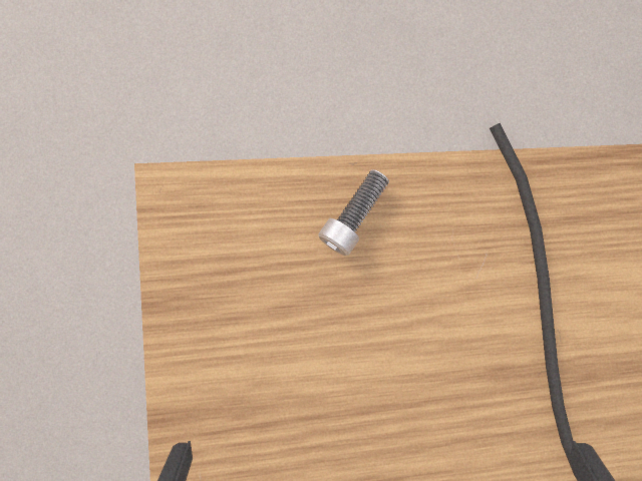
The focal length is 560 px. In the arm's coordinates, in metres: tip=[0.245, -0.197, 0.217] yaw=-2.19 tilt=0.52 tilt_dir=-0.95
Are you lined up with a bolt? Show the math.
Bolt: at (353, 214)
Going straight down, the gripper lands at: (300, 368)
Gap right in the picture ≈ 0.025 m
Gap up in the picture ≈ 0.077 m
Picture right, in the arm's axes = (cos(yaw), sin(yaw)) = (cos(-2.19), sin(-2.19)) = (-0.580, -0.814)
Picture up, in the arm's axes = (-sin(yaw), cos(yaw)) = (0.814, -0.580)
Move = gap right * picture right + gap up * picture up = 0.025 * (-0.580, -0.814) + 0.077 * (0.814, -0.580) = (0.048, -0.065) m
Target = tip + move = (0.245, -0.197) + (0.048, -0.065) = (0.293, -0.262) m
Distance to move = sqrt(0.048^2 + (-0.065)^2) = 0.081 m
Lined up (within 0.02 m)? 0.081 >= 0.02, so no
